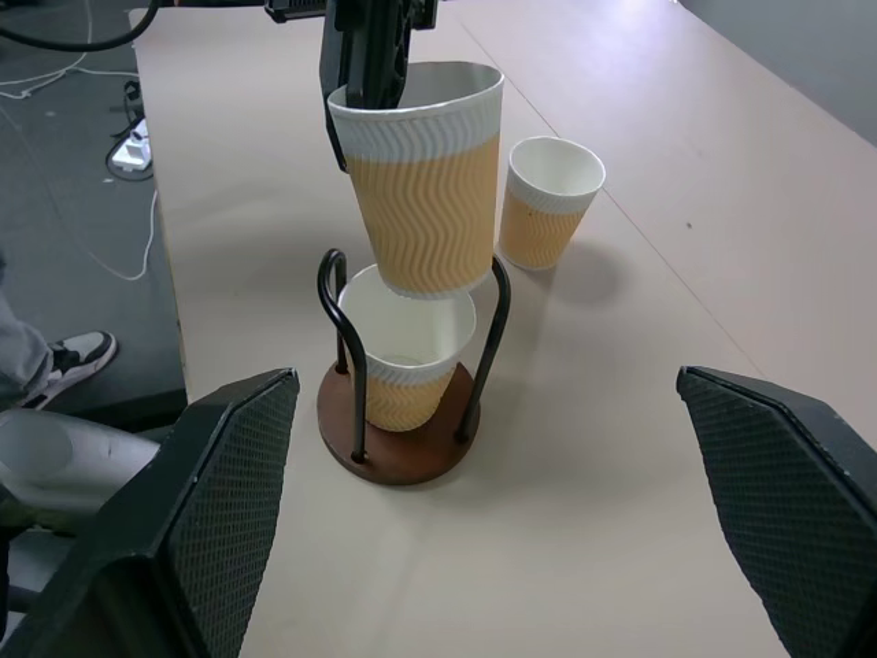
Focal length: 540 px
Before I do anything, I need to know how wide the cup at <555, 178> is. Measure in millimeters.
I'd say 59mm.
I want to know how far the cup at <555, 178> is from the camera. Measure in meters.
Maybe 0.420m.
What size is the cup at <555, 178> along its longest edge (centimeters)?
It's about 9.8cm long.
